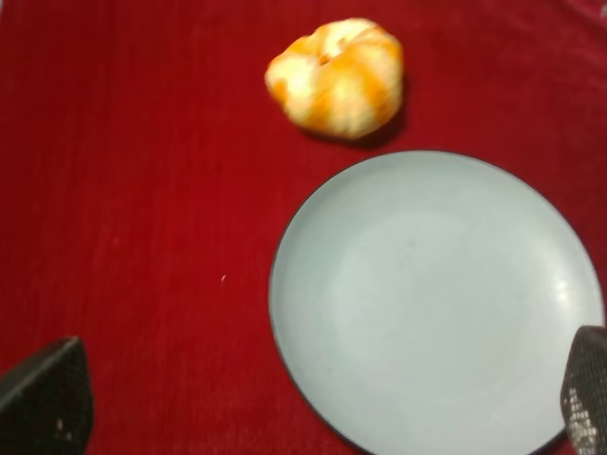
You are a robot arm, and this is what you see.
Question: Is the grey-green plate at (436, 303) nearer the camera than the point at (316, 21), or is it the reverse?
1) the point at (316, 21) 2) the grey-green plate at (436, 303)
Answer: 2

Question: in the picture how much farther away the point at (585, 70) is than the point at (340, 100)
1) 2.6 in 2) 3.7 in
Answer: 1

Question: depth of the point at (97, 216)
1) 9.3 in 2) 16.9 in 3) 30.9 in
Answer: 2

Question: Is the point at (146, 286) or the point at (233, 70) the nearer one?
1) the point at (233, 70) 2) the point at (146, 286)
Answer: 2

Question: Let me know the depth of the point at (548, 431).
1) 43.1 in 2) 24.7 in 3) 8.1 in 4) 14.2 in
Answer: 4

